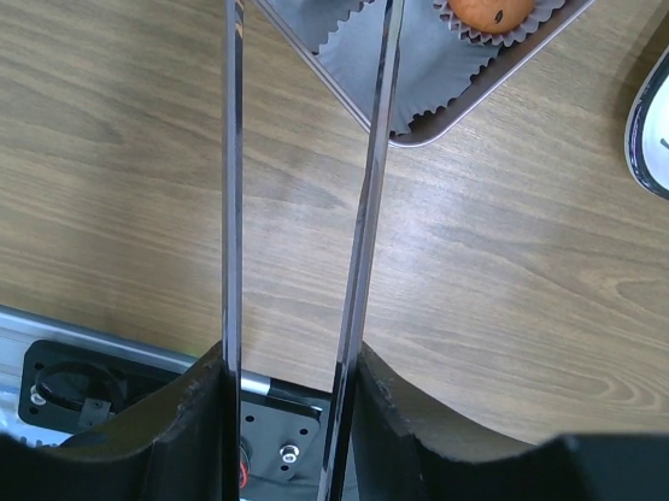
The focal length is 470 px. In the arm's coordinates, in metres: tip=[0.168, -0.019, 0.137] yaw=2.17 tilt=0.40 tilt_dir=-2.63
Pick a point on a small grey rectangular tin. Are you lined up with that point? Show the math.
Small grey rectangular tin: at (449, 98)
Spot straight below the gripper: (284, 214)
Gap right in the picture ≈ 0.071 m
Gap up in the picture ≈ 0.065 m
Picture right, in the arm's axes = (cos(yaw), sin(yaw)) = (cos(2.17), sin(2.17)) = (-0.564, 0.826)
Picture up, in the arm's axes = (-sin(yaw), cos(yaw)) = (-0.826, -0.564)
Move = gap right · picture right + gap up · picture up = 0.071 · (-0.564, 0.826) + 0.065 · (-0.826, -0.564) = (-0.094, 0.022) m
Goal = tip + move = (0.168, -0.019) + (-0.094, 0.022) = (0.074, 0.003) m
Length of the move = √((-0.094)² + 0.022²) = 0.097 m
Lined up (within 0.02 m)? 0.097 ≥ 0.02, so no
